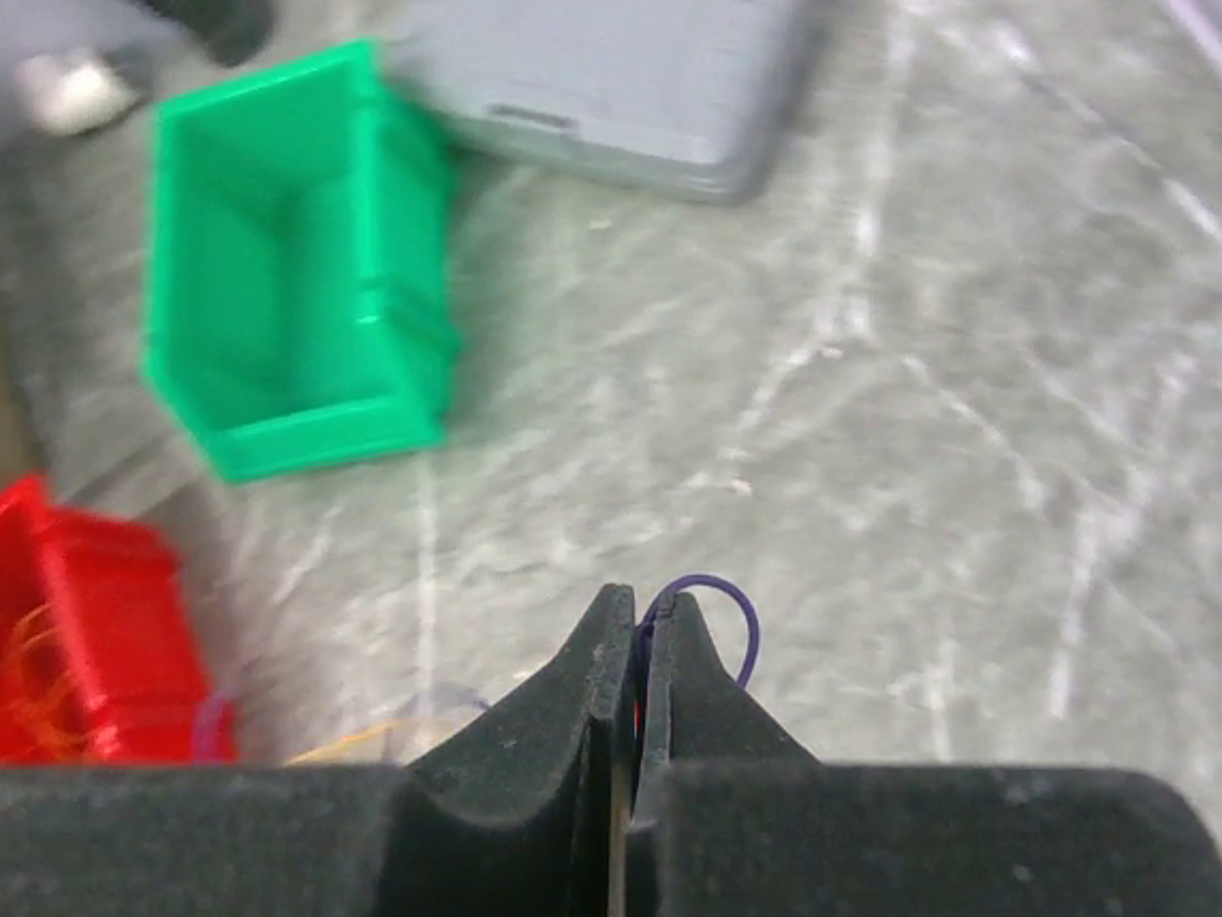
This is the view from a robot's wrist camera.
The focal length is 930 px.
Does the green plastic bin at 298,330 come in narrower than 8 centimeters?
no
Assuming the camera doesn't move, which way should the green plastic bin at 298,330 be pushed sideways so it sits in the horizontal centre of the image?
right
For the green plastic bin at 298,330 to end up at the grey case at 612,80, does it shift right or left?
right
To reach the red bin at 28,661, does the grey case at 612,80 need to go left or right, judging by the image?
left
